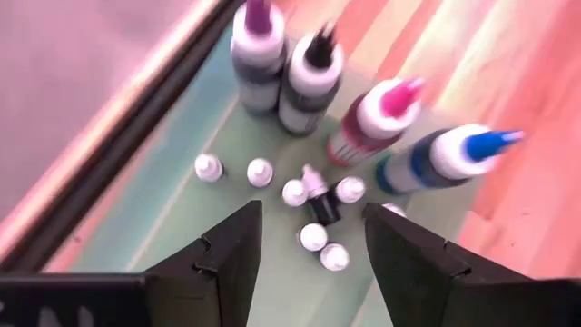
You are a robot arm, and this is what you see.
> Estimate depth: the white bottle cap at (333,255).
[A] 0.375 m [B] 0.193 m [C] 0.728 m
B
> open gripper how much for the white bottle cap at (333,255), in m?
0.018 m
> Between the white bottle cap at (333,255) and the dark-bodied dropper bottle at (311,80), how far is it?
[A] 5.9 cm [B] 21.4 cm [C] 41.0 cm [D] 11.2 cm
D
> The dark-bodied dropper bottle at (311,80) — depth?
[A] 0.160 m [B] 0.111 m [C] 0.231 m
A
